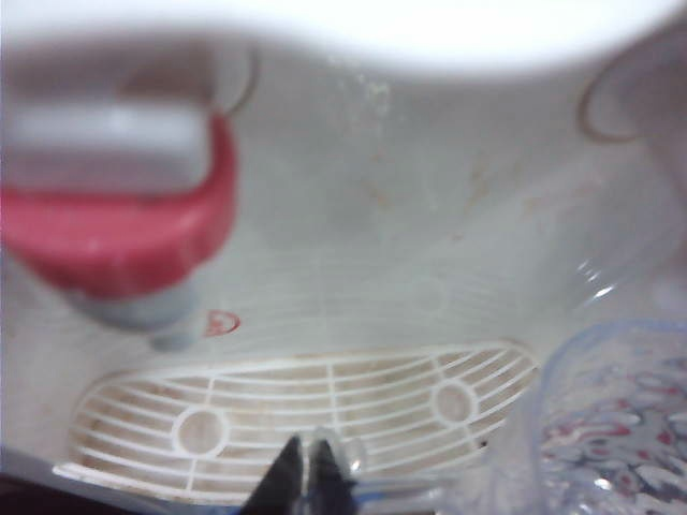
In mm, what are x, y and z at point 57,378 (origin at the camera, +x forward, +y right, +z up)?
(182, -109, -44)

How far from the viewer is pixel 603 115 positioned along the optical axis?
0.372ft

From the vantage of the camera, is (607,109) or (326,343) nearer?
(607,109)

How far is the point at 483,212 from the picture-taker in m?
0.144

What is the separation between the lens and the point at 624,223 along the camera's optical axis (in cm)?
15.4

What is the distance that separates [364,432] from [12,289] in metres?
0.155

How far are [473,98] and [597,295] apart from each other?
0.125 meters

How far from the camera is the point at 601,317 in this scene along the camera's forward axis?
0.662ft

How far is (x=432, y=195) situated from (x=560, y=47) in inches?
1.90

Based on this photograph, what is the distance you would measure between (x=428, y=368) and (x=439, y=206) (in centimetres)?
13.3

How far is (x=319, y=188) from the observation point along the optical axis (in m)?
0.123

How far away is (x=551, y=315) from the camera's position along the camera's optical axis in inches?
8.82

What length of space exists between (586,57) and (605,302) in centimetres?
12.4

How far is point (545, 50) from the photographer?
9.6cm

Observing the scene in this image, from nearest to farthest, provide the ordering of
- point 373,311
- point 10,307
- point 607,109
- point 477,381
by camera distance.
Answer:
point 607,109
point 10,307
point 373,311
point 477,381

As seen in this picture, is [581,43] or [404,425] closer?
[581,43]

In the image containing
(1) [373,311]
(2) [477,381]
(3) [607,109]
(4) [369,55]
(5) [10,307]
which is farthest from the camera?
(2) [477,381]

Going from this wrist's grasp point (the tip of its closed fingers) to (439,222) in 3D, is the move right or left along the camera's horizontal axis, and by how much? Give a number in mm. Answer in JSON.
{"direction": "right", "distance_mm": 35}

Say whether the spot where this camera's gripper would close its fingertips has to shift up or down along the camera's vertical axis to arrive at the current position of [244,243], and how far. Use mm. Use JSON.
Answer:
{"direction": "up", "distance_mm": 43}

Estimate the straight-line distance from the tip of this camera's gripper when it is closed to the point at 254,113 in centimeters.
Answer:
6.8

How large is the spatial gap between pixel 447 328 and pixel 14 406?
0.564 feet

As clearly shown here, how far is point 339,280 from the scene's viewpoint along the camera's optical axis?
0.171m

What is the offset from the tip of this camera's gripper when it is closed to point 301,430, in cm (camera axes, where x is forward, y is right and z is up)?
(13.0, -1.4, -4.1)

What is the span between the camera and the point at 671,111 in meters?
0.101

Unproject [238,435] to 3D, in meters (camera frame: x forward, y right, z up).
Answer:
(0.219, -0.051, -0.079)

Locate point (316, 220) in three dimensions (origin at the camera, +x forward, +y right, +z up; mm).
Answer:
(136, -10, 11)
